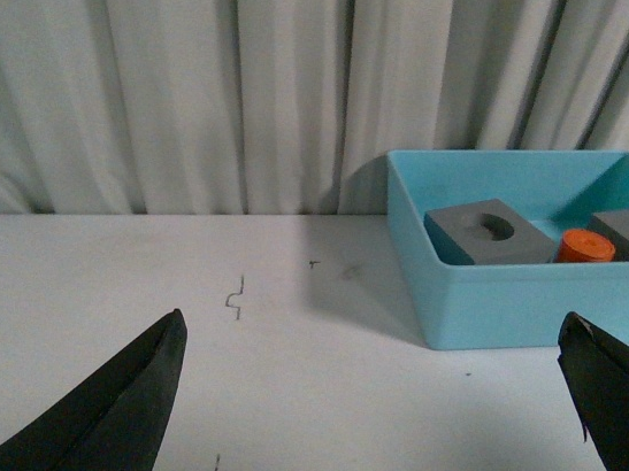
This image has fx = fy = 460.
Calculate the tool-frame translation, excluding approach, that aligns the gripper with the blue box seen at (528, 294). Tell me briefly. You'd move 16.4 centimetres to the right and 17.3 centimetres down.
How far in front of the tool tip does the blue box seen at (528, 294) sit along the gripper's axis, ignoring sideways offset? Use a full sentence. The gripper's remaining advance to be level with the blue box seen at (528, 294) is 22.0 centimetres.
